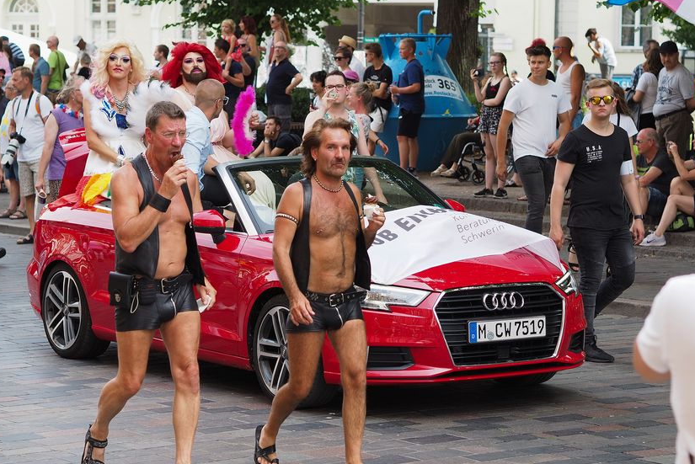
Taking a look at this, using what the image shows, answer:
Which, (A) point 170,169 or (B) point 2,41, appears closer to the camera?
(A) point 170,169

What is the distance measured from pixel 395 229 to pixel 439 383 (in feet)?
3.57

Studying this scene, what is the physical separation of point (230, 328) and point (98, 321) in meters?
1.88

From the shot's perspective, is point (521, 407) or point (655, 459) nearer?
point (655, 459)

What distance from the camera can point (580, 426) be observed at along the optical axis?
12167 millimetres

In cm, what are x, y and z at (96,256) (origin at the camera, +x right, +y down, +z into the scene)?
(-172, 17, 1481)

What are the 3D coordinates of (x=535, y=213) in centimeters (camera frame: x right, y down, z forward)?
(172, -17, 1979)

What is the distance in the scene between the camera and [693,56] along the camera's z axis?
6222cm

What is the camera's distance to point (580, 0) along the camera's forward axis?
79372 mm

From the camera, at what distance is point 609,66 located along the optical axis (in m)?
45.0

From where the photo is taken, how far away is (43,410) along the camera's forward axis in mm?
12920

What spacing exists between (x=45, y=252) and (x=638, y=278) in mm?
7386

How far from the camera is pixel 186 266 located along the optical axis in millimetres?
10474

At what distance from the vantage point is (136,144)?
51.7 ft

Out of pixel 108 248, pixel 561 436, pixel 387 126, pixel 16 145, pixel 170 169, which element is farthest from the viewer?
pixel 387 126

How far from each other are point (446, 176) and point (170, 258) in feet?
73.0

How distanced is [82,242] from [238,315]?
224 centimetres

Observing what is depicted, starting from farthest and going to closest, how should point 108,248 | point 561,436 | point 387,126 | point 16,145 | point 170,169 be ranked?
1. point 387,126
2. point 16,145
3. point 108,248
4. point 561,436
5. point 170,169

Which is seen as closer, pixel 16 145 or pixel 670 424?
pixel 670 424

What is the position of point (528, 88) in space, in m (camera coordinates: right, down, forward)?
(1.66, -1.32, 19.85)

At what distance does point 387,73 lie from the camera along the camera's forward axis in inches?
1250

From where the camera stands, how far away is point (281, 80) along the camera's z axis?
101ft

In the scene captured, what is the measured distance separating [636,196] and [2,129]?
14.8m
